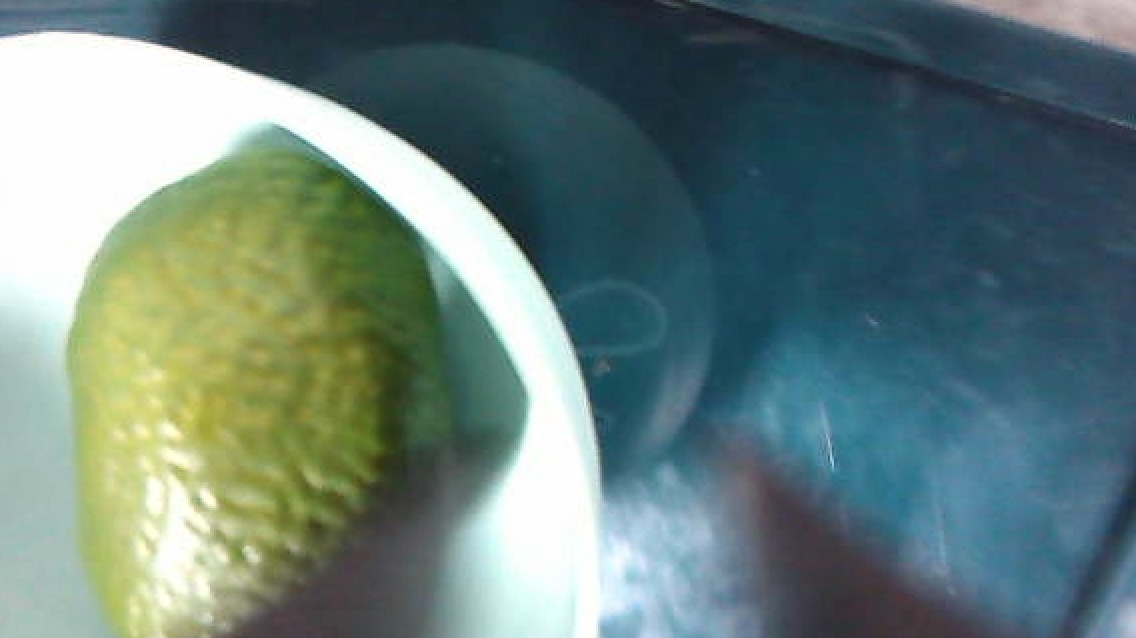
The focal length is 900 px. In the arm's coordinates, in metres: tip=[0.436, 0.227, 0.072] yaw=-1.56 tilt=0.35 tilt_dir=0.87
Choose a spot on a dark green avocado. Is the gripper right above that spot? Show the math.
Dark green avocado: at (249, 393)
Going straight down, the gripper lands at: (601, 455)
Gap right in the image ≈ -0.039 m
Gap up in the image ≈ 0.011 m
Image right, in the arm's axes = (cos(yaw), sin(yaw)) = (cos(-1.56), sin(-1.56)) = (0.011, -1.000)
Image up, in the arm's axes = (-sin(yaw), cos(yaw)) = (1.000, 0.011)
Move = gap right · image right + gap up · image up = -0.039 · (0.011, -1.000) + 0.011 · (1.000, 0.011) = (0.011, 0.039) m
Target = tip + move = (0.436, 0.227) + (0.011, 0.039) = (0.447, 0.266) m
Length of the move = √(0.011² + 0.039²) = 0.041 m
Lined up (within 0.02 m)? 0.041 ≥ 0.02, so no
